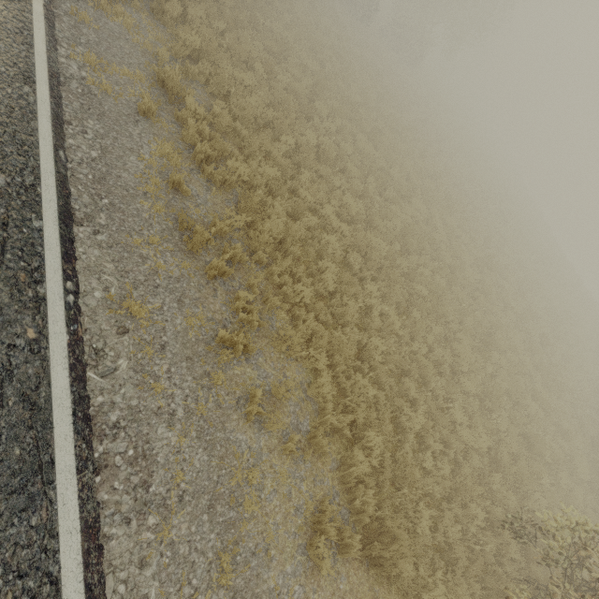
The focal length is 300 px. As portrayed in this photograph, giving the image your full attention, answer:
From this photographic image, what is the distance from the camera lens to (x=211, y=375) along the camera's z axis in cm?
469

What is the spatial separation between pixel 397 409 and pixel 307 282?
11.3 ft

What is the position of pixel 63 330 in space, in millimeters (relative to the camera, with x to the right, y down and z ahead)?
(-2934, 389, 3719)

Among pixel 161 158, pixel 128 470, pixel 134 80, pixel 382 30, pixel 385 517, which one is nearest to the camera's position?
pixel 128 470

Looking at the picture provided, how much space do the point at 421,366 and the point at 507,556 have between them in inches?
167

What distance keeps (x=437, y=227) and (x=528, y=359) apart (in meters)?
6.74

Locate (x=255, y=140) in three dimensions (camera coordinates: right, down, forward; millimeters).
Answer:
(-1161, -4231, 7988)

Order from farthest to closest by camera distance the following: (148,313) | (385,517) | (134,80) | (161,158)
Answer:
(134,80) > (161,158) > (385,517) > (148,313)

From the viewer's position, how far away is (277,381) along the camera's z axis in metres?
5.35

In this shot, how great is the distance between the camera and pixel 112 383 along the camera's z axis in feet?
12.7

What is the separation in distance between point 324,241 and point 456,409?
18.3 feet

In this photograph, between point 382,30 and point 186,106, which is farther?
point 382,30

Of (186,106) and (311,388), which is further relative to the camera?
(186,106)

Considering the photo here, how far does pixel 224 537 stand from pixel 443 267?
11.7 meters

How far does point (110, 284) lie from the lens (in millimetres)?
4449

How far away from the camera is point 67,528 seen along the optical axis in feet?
9.77

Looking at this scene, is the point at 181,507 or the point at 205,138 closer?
the point at 181,507

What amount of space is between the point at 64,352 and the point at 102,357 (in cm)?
43

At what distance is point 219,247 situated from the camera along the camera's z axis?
6.00 meters

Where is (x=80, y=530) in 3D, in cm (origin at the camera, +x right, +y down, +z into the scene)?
(-221, 234, 303)

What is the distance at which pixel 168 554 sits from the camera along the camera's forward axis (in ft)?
11.3

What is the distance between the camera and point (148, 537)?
3.40m

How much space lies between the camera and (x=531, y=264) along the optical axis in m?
21.4
